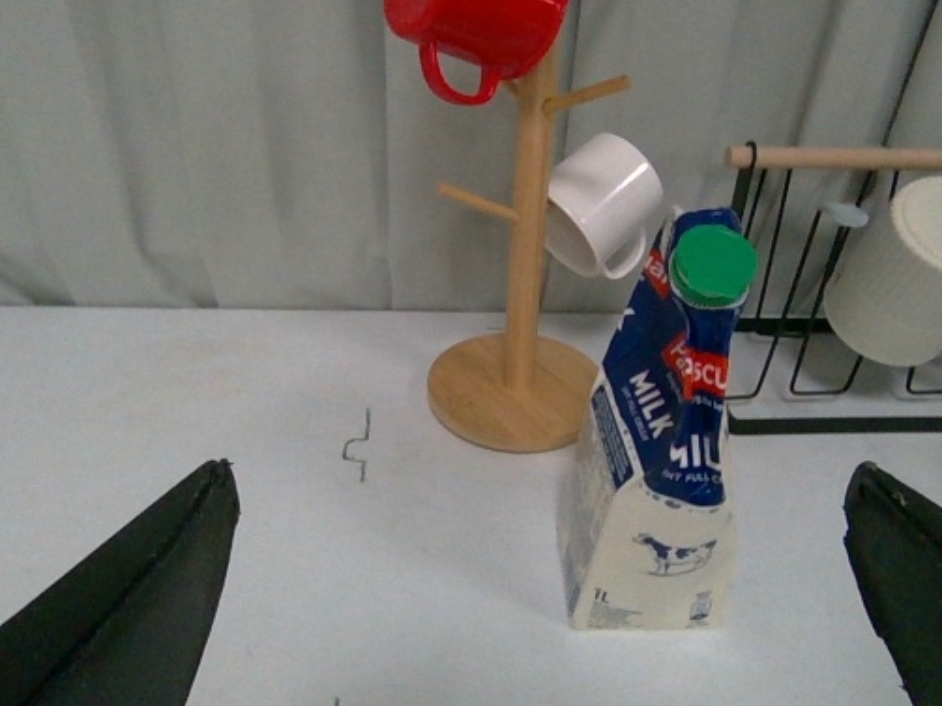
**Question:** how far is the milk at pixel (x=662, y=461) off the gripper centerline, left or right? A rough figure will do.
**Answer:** Just about 8 cm right.

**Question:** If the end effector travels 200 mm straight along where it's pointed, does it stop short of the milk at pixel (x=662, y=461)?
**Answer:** No.

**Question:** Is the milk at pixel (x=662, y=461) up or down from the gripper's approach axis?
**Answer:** The gripper should go down.

